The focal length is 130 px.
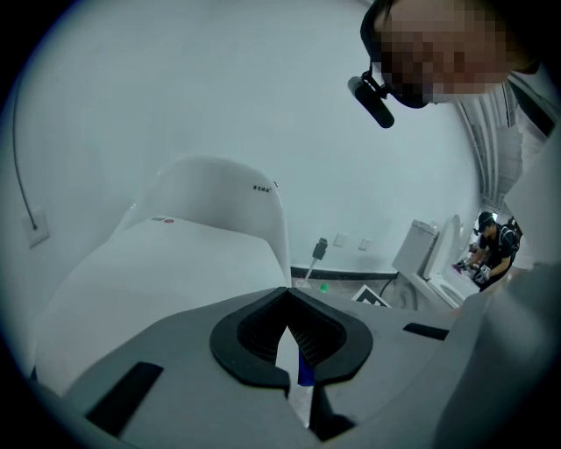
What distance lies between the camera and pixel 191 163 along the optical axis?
0.31 metres

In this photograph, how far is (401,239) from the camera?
3.243 feet

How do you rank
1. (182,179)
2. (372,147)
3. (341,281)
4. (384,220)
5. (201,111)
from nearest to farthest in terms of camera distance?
(182,179) < (201,111) < (372,147) < (384,220) < (341,281)

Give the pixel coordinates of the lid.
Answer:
(176,264)

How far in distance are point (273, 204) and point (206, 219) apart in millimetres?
203

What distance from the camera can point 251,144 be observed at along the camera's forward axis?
1.942 ft

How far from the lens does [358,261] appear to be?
99.1cm

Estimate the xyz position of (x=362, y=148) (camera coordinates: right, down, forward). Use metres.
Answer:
(0.484, -0.456, 0.671)

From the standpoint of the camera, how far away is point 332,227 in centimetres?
83.4

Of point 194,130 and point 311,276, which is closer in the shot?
point 194,130

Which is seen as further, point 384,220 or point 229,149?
point 384,220

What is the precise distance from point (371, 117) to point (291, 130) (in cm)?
54.1

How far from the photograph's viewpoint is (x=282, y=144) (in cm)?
61.4

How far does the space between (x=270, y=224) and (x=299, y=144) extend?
49.8 centimetres

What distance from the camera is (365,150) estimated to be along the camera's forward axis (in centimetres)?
67.6

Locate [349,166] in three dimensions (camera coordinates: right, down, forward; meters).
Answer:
(0.394, -0.341, 0.701)

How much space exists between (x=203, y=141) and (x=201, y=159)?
0.36 meters

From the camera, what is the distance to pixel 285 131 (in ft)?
1.94
